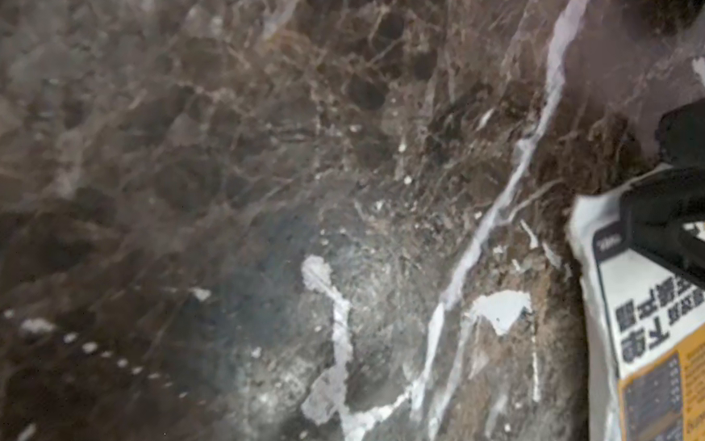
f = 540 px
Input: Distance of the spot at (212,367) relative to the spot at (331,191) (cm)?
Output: 3.9 centimetres.
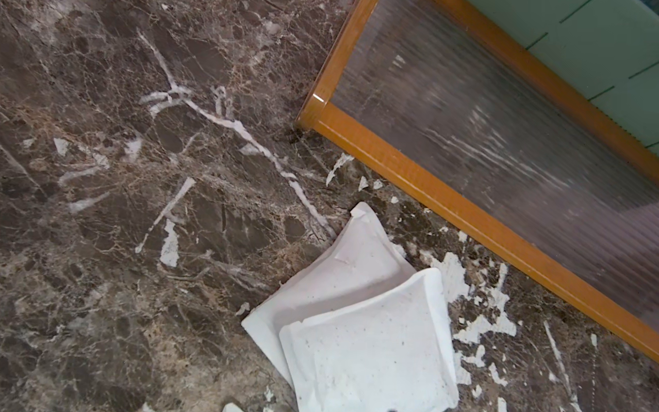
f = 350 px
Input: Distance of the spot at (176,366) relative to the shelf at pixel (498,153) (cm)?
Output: 30.8 centimetres.
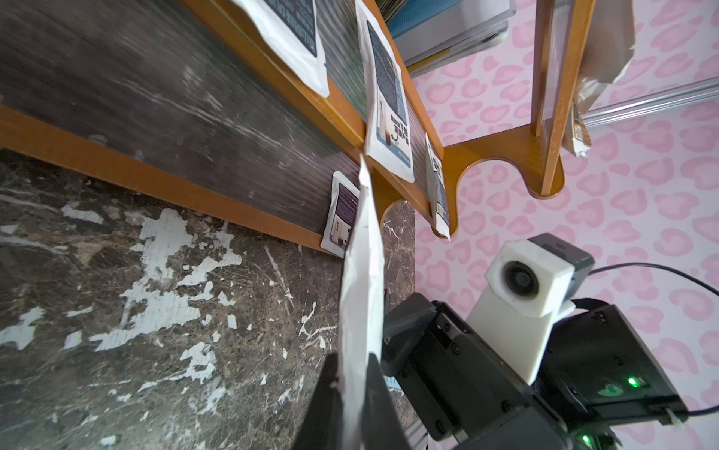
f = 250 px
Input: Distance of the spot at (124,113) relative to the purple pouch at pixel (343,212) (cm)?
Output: 25.9 centimetres.
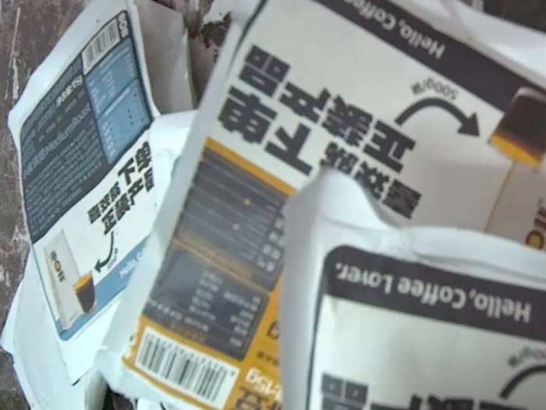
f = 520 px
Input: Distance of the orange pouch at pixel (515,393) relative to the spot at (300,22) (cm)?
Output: 8.1 centimetres.
